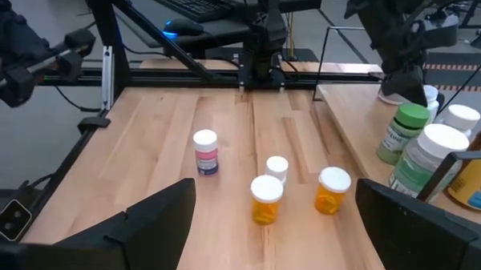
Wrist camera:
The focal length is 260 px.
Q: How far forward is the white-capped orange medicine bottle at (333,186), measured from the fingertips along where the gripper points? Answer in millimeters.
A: ~231 mm
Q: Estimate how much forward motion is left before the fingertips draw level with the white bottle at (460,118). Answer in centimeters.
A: ~28.5 cm
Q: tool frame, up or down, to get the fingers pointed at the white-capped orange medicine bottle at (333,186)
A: down
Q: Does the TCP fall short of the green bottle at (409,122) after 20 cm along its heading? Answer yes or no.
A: yes
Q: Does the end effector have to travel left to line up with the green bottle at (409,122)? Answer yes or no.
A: no
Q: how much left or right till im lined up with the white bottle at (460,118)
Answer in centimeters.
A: right: 30.0 cm
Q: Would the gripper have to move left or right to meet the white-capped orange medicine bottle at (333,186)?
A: right
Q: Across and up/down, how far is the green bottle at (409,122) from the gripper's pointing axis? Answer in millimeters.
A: right: 221 mm, down: 51 mm
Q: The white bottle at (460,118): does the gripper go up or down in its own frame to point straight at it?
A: down
